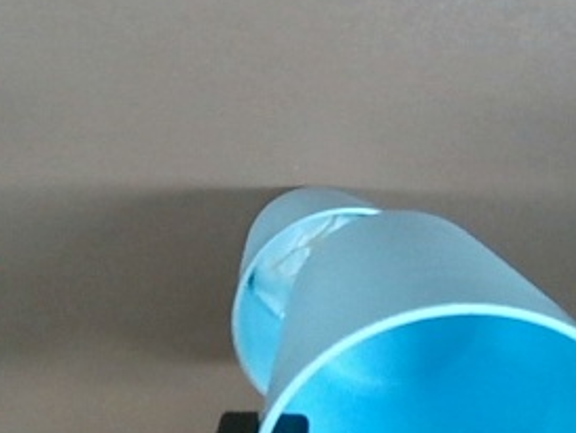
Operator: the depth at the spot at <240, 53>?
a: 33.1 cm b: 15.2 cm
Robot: a: 33.1 cm
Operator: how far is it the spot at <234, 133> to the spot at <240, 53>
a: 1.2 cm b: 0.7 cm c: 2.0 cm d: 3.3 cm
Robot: d: 3.3 cm
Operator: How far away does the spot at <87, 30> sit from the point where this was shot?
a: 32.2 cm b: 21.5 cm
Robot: a: 32.2 cm
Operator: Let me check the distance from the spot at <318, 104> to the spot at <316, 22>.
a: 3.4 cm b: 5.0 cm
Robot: a: 3.4 cm
